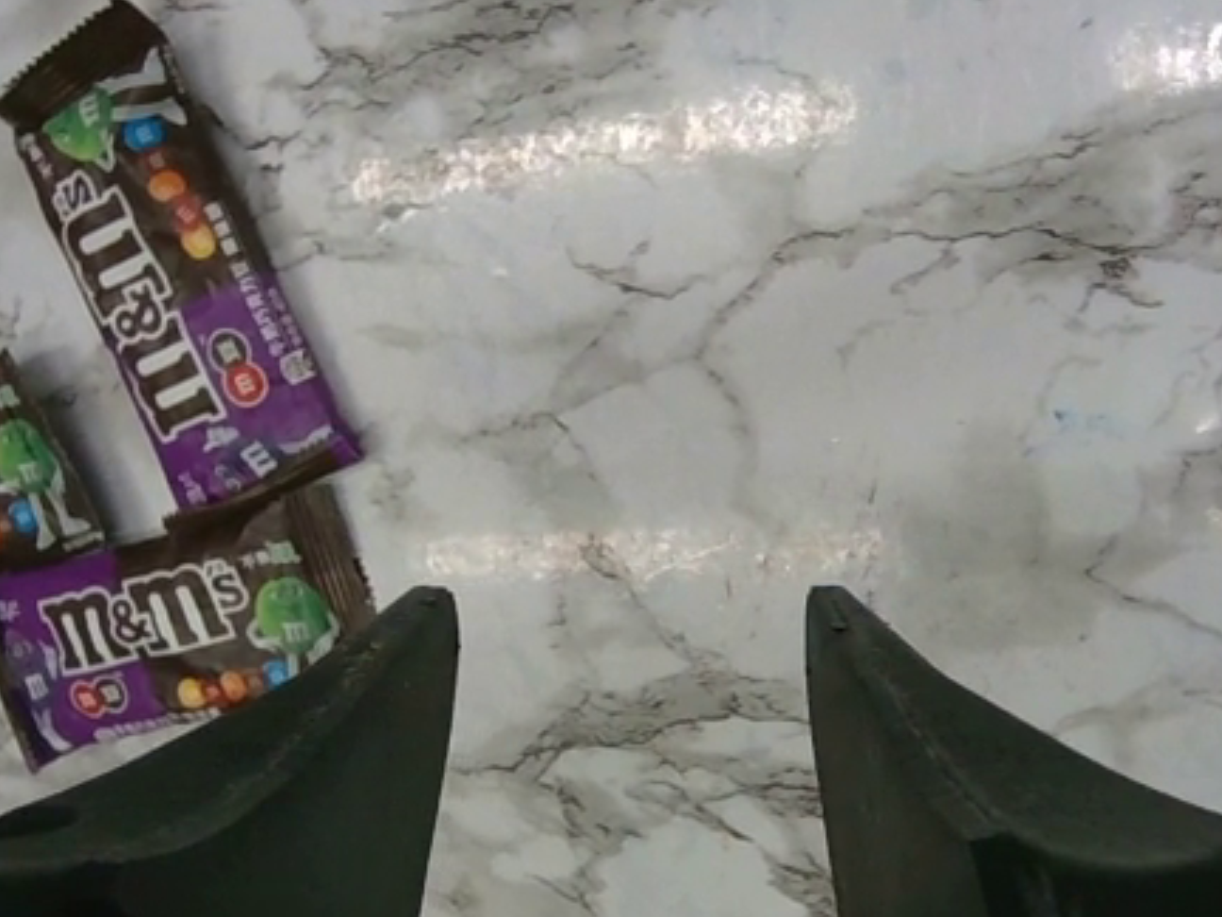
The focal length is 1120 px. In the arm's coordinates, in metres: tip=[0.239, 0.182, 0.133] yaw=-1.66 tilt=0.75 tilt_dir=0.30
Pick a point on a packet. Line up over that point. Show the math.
Packet: at (145, 210)
Where the gripper would land: (816, 463)
Offset right in the picture ≈ -0.166 m
Offset up in the picture ≈ 0.060 m
Picture right, in the arm's axes = (cos(yaw), sin(yaw)) = (cos(-1.66), sin(-1.66)) = (-0.089, -0.996)
Picture up, in the arm's axes = (-sin(yaw), cos(yaw)) = (0.996, -0.089)
Move = offset right * picture right + offset up * picture up = -0.166 * (-0.089, -0.996) + 0.060 * (0.996, -0.089) = (0.075, 0.160) m
New position = tip + move = (0.239, 0.182) + (0.075, 0.160) = (0.314, 0.342) m
Length of the move = sqrt(0.075^2 + 0.160^2) = 0.177 m
Already lined up (within 0.02 m)? 0.177 >= 0.02, so no
